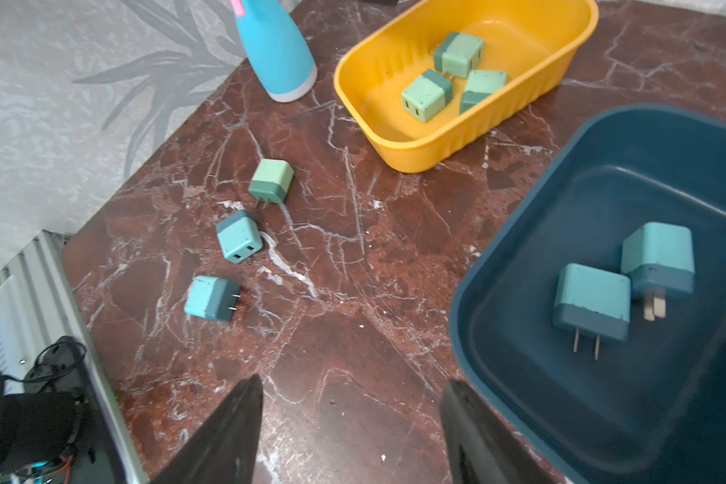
To slide the dark blue bin @ 673,413 away from the centre of the photo, which side of it should you push on, right or left?
left

If the robot was trying to centre the dark blue bin @ 673,413, did its aim overshoot to the left?
yes

Answer false or true: in the wrist camera view, the gripper is to the left of the teal-blue plug @ 593,292.
true

